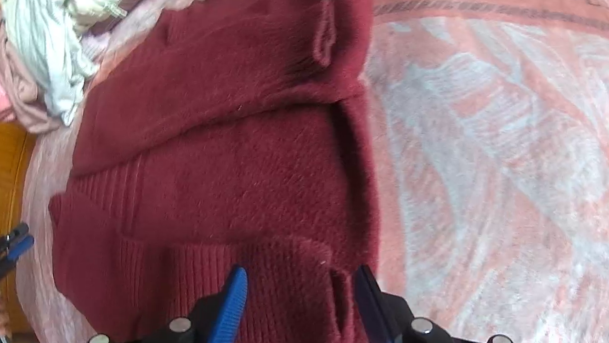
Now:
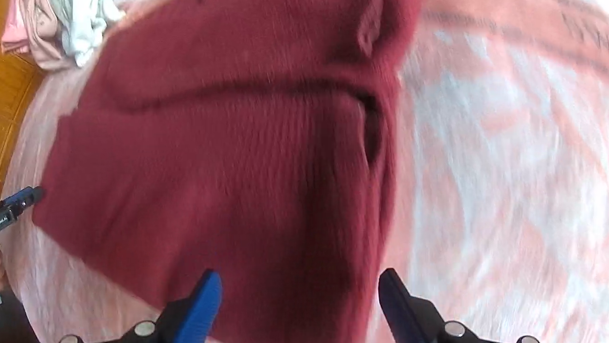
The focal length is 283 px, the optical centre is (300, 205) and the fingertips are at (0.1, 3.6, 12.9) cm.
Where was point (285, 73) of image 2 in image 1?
[253, 99]
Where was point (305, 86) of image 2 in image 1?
[274, 108]
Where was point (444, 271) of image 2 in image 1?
[442, 261]
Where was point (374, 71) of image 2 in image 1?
[336, 80]
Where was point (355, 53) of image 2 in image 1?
[315, 66]
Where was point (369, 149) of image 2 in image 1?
[345, 158]
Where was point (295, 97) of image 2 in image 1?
[267, 120]
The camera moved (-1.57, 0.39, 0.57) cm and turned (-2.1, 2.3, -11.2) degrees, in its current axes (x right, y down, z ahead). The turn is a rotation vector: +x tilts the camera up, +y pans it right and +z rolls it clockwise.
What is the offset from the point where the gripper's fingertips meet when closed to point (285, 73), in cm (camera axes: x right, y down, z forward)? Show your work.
Match in image 1: (253, 99)
Lens distortion: small
Without the rotation = (253, 99) rotated by (2.1, -2.3, 11.2) degrees = (264, 78)
Shift in x = 264 - 285 = -21 px
Pixels from centre = 264 - 300 = -36 px
Depth = (focal length * move right - pixels from centre * move ahead) / shift = (283 * (-1.57) - (-36) * 0.57) / (-21) = (-444.31 - (-20.52)) / (-21) = -423.79 / (-21) = 20.2 cm
Right of the camera: about -1.1 cm
Down from the camera: about -10.2 cm
From the fingertips = (right, down, depth) - fingertips = (-1.1, -10.2, 20.2) - (0.1, 3.6, 12.9) = (-1.2, -13.8, 7.3) cm
Between the fingers? no
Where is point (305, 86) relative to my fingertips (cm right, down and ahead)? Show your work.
Match in image 1: (274, 108)
Lens distortion: small
Without the rotation = (274, 108) rotated by (2.1, -2.3, 11.2) degrees = (283, 92)
Shift in x = 283 - 305 = -22 px
Pixels from centre = 283 - 300 = -17 px
Depth = (focal length * move right - pixels from centre * move ahead) / shift = (283 * (-1.57) - (-17) * 0.57) / (-22) = (-444.31 - (-9.69)) / (-22) = -434.62 / (-22) = 19.8 cm
Right of the camera: about 0.4 cm
Down from the camera: about -8.8 cm
From the fingertips = (right, down, depth) - fingertips = (0.4, -8.8, 19.8) - (0.1, 3.6, 12.9) = (0.3, -12.4, 6.9) cm
Between the fingers? no
